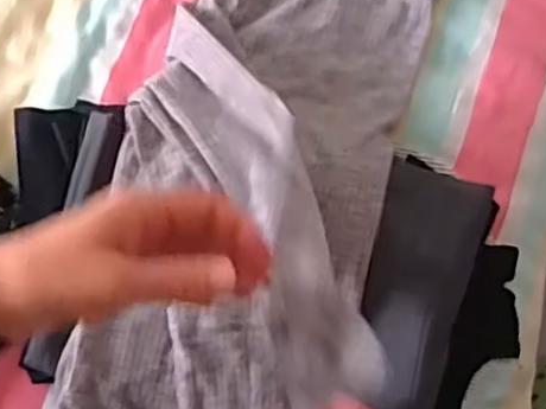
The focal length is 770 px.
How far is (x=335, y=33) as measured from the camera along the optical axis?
64.6 centimetres

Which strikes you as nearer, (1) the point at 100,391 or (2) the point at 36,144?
(1) the point at 100,391

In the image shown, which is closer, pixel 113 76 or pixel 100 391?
pixel 100 391

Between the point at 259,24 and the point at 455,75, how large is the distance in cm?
16.7

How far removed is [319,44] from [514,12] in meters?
0.17

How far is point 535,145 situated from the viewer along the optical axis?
64.3 centimetres

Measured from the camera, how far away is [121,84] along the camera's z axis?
0.63m

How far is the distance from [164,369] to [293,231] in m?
0.14

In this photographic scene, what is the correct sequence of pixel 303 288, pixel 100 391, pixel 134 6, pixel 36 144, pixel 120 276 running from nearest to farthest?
pixel 120 276, pixel 303 288, pixel 100 391, pixel 36 144, pixel 134 6

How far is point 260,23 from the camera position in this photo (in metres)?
0.64

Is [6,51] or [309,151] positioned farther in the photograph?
[6,51]

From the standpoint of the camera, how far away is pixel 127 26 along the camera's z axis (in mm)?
643

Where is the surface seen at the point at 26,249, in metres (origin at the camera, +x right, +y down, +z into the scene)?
(-0.111, 0.020, 0.345)

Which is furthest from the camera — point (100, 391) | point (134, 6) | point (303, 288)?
point (134, 6)

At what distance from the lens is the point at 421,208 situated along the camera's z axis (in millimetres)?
542

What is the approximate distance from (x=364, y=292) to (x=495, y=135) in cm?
18.7

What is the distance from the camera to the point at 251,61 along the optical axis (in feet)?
2.07

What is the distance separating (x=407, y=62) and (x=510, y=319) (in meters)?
0.22

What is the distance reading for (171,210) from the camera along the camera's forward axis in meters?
0.38

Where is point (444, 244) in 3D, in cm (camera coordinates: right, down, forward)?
(11.9, 2.8, 54.1)

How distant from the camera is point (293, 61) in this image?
0.64 metres

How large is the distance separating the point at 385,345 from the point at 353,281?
4.9cm

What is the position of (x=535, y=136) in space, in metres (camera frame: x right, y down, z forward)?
(0.216, -0.055, 0.645)
